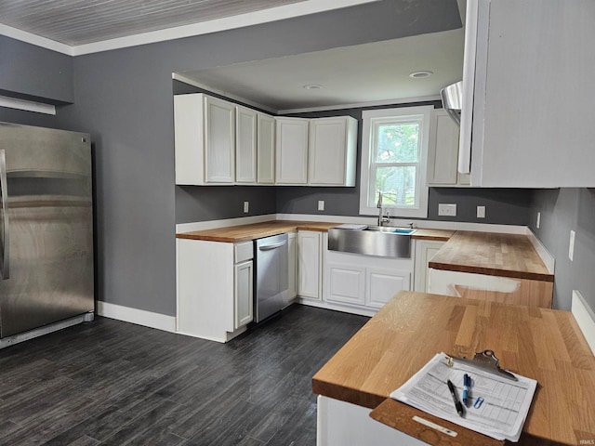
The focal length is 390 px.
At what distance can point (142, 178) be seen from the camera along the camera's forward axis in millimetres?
3525

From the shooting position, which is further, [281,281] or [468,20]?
[281,281]

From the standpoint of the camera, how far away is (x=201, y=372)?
2.72 m

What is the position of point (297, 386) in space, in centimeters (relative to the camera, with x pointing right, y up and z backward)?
(0, -106, -253)

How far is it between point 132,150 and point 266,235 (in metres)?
1.45

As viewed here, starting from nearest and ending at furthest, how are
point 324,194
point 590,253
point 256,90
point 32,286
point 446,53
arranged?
point 590,253
point 446,53
point 32,286
point 256,90
point 324,194

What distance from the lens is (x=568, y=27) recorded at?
71 centimetres

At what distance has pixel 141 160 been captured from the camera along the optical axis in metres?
3.51

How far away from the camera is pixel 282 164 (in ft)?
14.2

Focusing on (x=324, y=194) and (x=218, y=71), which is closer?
(x=218, y=71)

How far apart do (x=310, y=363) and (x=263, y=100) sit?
282cm

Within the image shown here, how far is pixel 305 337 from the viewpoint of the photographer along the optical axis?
3.35 meters

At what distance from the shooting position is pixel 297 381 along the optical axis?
2.60m

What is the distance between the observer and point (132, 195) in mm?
3594

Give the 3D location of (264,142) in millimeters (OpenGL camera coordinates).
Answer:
(-345, 840, -4074)

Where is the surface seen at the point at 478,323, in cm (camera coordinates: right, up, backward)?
(63, -35, -136)

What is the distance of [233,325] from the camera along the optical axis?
3203 millimetres

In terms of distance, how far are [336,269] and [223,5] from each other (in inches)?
99.9

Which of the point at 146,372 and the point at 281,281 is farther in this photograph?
the point at 281,281

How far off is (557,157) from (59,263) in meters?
3.71

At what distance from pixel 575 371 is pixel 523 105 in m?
0.73

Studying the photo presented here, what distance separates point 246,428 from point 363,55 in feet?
8.21

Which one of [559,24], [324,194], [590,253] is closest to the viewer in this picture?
[559,24]
